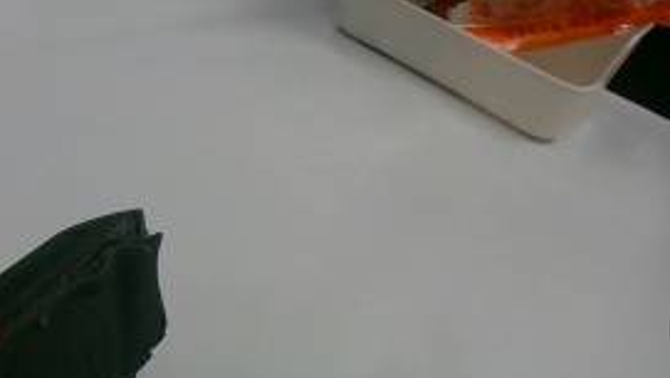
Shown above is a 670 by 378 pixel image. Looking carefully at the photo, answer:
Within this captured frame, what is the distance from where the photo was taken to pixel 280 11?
0.470 metres

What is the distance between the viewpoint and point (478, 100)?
1.343 feet

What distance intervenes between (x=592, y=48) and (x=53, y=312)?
0.485m

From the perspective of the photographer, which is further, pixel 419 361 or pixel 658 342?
pixel 658 342

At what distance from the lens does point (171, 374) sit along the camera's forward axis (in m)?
0.185

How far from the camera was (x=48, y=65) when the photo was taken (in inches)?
12.46

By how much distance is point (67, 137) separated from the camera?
270mm

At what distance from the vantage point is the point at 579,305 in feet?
0.872

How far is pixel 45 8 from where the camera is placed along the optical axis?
1.211 ft

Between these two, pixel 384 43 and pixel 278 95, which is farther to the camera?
pixel 384 43

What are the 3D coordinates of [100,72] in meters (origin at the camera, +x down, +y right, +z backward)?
(-0.067, -0.137, -0.324)

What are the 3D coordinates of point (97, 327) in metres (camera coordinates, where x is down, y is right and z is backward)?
(0.018, -0.031, -0.071)

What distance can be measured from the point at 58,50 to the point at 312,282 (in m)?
0.220

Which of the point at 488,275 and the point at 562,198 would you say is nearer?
the point at 488,275

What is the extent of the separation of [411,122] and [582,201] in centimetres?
12.6

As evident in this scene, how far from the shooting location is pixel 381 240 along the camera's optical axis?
0.267m

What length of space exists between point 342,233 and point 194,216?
7.0cm

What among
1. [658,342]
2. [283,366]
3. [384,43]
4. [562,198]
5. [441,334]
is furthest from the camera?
[384,43]

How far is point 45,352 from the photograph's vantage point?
61 millimetres

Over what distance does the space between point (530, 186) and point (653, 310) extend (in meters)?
0.105

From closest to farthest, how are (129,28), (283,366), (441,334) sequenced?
(283,366)
(441,334)
(129,28)

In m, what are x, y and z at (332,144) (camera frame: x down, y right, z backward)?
(-0.026, -0.001, -0.325)

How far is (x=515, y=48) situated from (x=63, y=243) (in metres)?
0.369
